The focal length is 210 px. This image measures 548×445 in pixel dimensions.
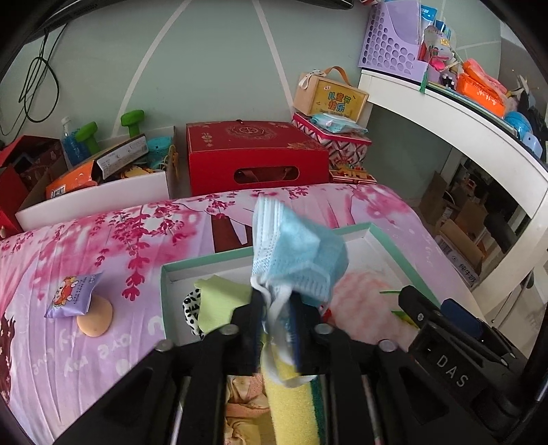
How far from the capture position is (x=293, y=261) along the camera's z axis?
0.101m

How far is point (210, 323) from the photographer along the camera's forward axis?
0.526ft

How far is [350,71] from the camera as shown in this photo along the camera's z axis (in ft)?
1.823

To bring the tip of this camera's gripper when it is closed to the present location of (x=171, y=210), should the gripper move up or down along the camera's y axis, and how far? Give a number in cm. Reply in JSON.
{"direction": "up", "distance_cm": 7.4}

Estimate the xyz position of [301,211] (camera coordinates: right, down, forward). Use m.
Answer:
(0.046, -0.039, 0.339)

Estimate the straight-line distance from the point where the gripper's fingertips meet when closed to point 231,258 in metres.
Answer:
0.114

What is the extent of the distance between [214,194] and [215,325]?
0.812 ft

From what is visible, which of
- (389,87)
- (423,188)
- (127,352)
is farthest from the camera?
(423,188)

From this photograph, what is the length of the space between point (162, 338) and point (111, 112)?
0.624 m

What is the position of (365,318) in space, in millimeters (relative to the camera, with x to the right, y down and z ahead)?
(81, 73, 162)

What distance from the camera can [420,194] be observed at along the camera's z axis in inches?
52.43

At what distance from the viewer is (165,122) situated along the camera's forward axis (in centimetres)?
49.8

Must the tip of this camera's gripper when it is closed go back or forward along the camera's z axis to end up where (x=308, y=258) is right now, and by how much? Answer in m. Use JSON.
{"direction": "back", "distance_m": 0.029}

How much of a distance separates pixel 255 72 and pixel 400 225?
1.878 feet

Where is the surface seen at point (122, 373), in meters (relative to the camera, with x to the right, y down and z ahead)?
(-0.146, 0.133, 0.131)

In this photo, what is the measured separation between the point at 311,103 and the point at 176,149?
16.56 inches

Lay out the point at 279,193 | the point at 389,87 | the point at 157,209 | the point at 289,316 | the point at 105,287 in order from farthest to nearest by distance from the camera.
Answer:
the point at 389,87 → the point at 279,193 → the point at 157,209 → the point at 105,287 → the point at 289,316

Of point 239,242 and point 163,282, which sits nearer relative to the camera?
point 163,282

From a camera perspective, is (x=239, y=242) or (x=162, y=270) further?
(x=239, y=242)

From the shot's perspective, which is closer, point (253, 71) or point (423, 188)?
point (253, 71)

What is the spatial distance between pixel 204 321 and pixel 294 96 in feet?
2.271

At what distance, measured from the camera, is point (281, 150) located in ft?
1.432

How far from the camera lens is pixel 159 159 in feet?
1.470

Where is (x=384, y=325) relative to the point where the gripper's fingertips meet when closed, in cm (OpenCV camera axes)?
(9.7, 4.4, 2.4)

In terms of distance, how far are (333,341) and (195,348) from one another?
53 millimetres

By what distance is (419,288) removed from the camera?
22.8 centimetres

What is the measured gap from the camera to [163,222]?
0.282m
